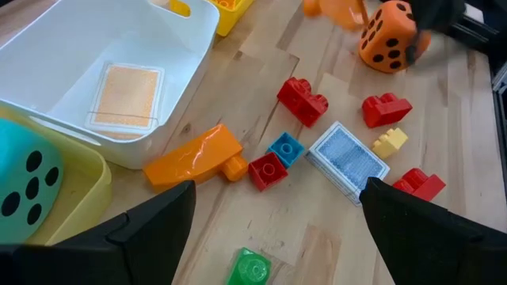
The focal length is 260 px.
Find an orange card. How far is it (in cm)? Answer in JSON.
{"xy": [127, 96], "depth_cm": 27.6}
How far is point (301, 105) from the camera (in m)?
0.332
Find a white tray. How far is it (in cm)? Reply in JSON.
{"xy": [47, 71], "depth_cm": 25.2}
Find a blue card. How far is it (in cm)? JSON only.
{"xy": [347, 158], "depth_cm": 31.5}
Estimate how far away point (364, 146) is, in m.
0.328
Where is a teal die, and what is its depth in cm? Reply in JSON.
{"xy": [28, 178], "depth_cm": 19.2}
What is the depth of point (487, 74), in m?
0.517
